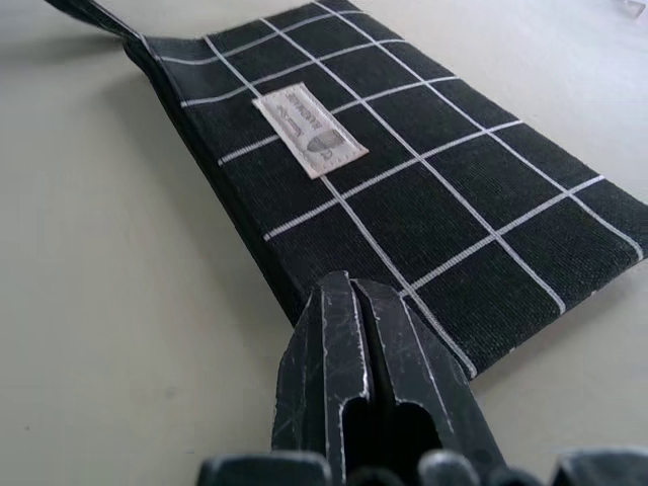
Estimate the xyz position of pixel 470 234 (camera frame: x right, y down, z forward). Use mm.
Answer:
(48, -3, 127)

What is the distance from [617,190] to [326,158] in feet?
0.337

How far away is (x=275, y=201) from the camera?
0.137m

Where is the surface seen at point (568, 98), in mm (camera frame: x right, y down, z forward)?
(115, -68, 183)

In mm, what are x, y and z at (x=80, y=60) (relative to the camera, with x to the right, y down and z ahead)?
(-144, -110, 233)

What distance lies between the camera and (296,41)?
0.638ft

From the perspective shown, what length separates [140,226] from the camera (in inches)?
6.38

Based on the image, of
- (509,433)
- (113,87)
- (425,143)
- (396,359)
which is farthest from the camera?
(113,87)

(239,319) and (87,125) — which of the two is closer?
(239,319)

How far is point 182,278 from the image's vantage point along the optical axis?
0.146 meters

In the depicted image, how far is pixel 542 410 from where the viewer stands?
0.368ft

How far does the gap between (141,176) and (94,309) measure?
6.7cm

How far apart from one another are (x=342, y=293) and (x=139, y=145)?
0.158 m

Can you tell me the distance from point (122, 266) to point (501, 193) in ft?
0.465

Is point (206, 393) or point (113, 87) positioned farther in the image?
point (113, 87)

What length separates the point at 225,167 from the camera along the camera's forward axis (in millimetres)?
146

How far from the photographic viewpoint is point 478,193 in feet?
0.450

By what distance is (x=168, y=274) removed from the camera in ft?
0.485

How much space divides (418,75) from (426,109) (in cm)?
2.4

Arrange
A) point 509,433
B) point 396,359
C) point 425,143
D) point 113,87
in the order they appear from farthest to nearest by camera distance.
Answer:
1. point 113,87
2. point 425,143
3. point 509,433
4. point 396,359

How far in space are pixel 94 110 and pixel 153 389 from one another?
16.0 cm

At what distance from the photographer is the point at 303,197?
5.43 inches

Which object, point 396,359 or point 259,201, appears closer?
point 396,359
